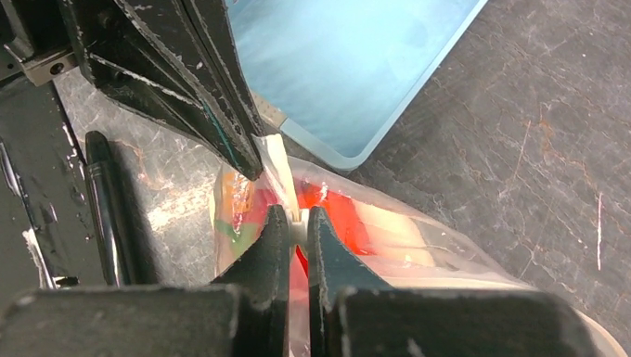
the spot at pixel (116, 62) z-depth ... 6.1 inches.
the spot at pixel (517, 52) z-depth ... 15.7 inches.
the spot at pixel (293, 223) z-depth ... 4.9 inches.
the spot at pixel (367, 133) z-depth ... 14.9 inches.
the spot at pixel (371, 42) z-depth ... 15.7 inches.
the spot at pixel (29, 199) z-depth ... 14.5 inches.
